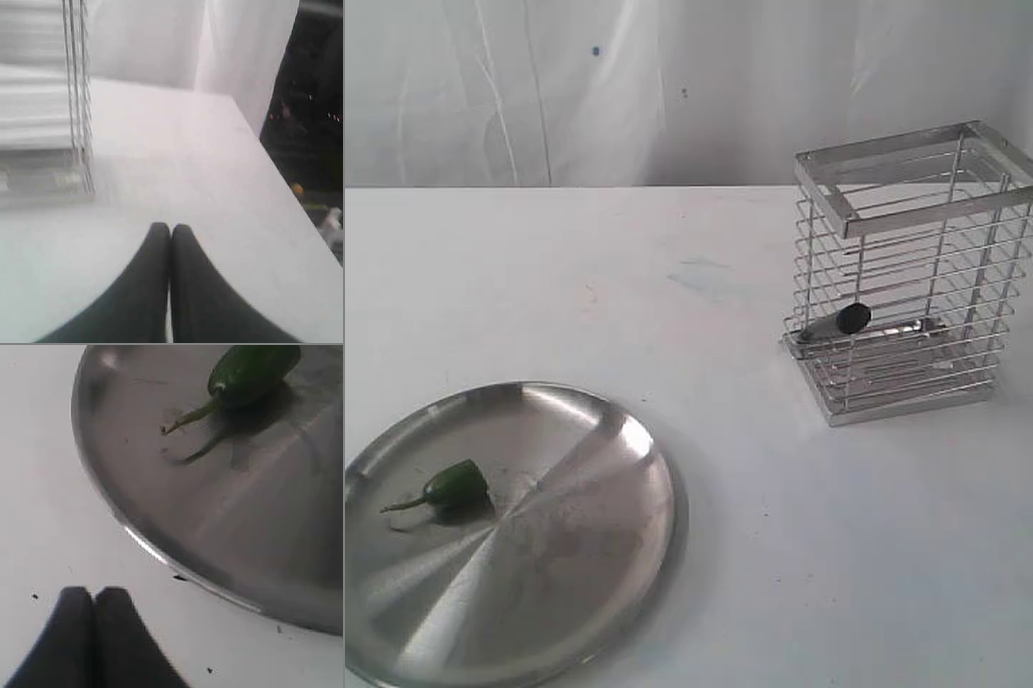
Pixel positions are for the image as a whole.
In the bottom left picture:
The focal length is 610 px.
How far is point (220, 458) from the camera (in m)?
0.28
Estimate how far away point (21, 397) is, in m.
0.33
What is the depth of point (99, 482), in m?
0.27
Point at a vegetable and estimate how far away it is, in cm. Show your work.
Pixel: (252, 364)
Edge pixels: (212, 368), (249, 405)
Size in pixels = √((249 − 212)² + (405 − 368)²) = 52 px
Actual size ≈ 2.4 cm
Distance from the camera = focal length × actual size / size in pixels = 610 × 2.4 / 52 = 28.2 cm
